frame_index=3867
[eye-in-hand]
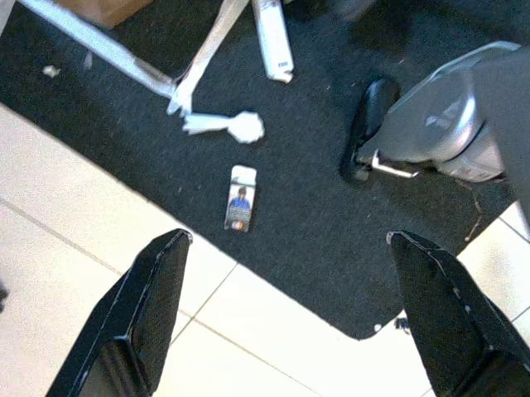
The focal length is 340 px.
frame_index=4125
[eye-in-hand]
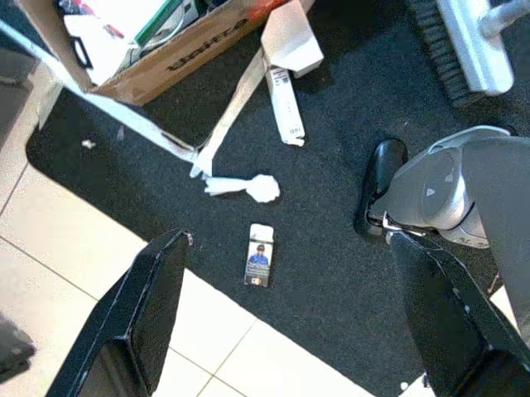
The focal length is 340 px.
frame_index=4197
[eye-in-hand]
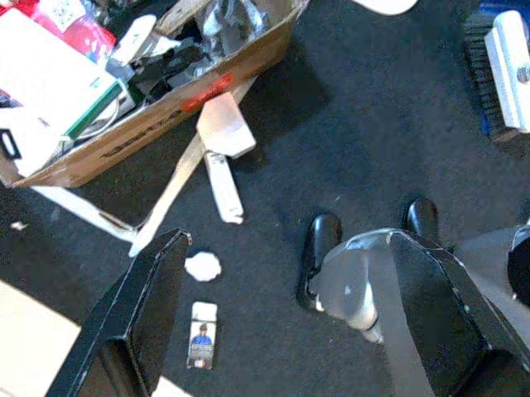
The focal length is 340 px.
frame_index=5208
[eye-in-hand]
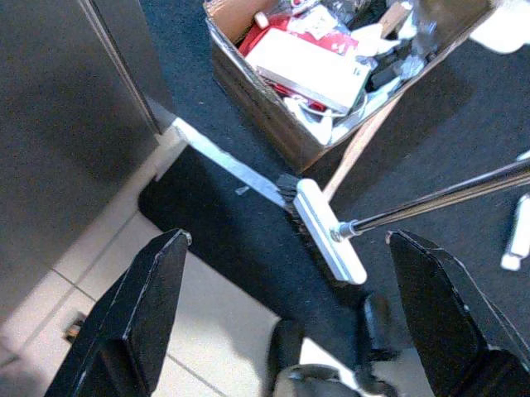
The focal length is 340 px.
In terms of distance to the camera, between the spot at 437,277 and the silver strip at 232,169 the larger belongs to the silver strip at 232,169.
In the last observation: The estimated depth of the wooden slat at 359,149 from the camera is 77.2 centimeters.
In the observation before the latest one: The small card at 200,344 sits 64.5 centimeters from the camera.
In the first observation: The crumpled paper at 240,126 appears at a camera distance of 59.7 centimeters.
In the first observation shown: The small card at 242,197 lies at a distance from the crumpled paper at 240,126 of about 13.5 centimeters.
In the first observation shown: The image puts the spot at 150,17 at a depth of 55.9 centimeters.
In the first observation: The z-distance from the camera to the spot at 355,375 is 81.3 centimeters.
